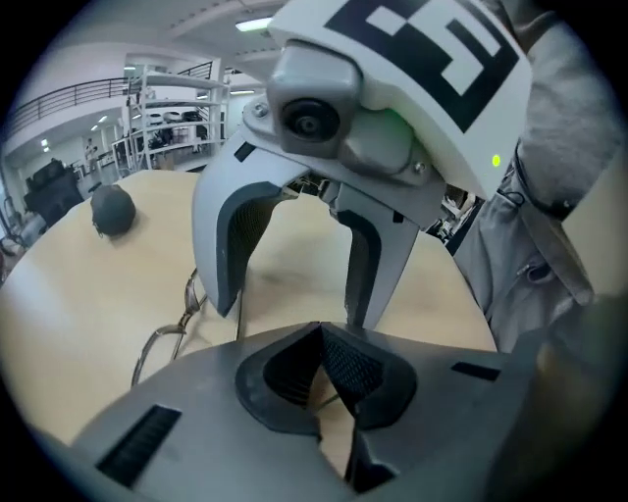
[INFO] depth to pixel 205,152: 2821 mm.
